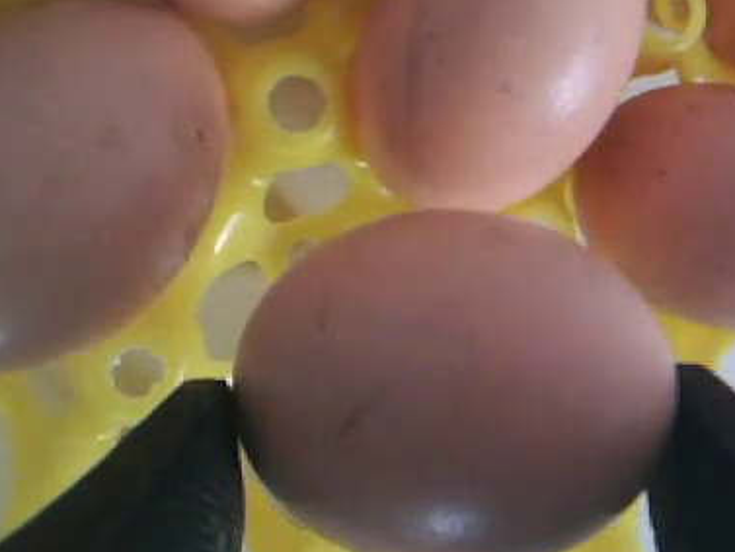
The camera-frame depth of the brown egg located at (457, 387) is 10.3 cm.
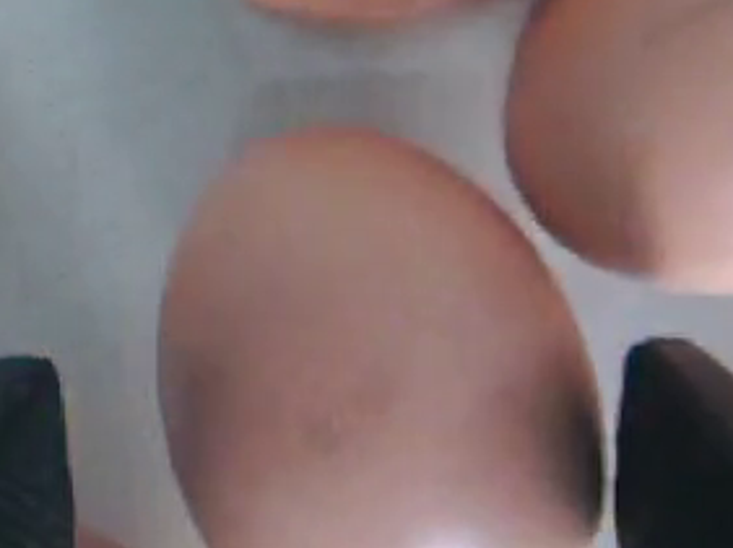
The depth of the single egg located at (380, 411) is 11.0 cm.
